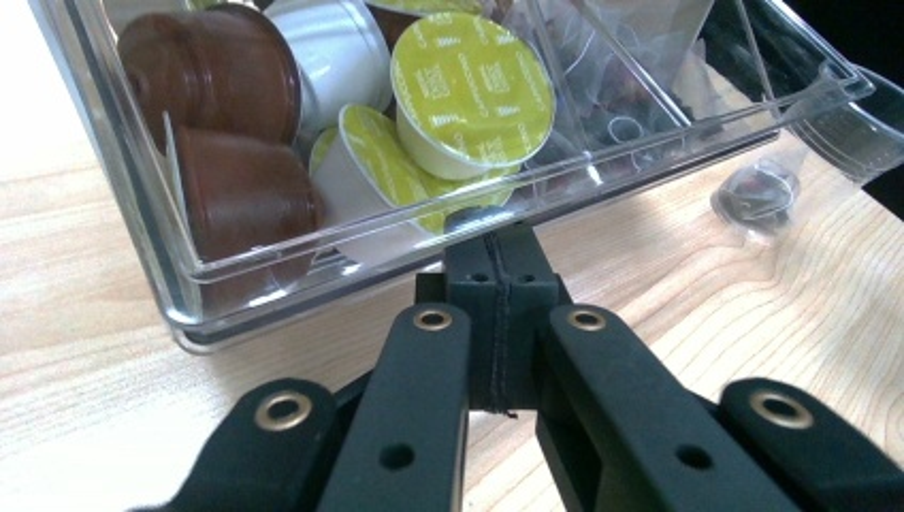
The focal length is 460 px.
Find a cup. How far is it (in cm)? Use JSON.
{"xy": [327, 26], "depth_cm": 14.2}
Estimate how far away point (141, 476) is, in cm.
13.9
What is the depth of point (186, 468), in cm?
14.3
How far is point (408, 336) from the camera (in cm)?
7.5
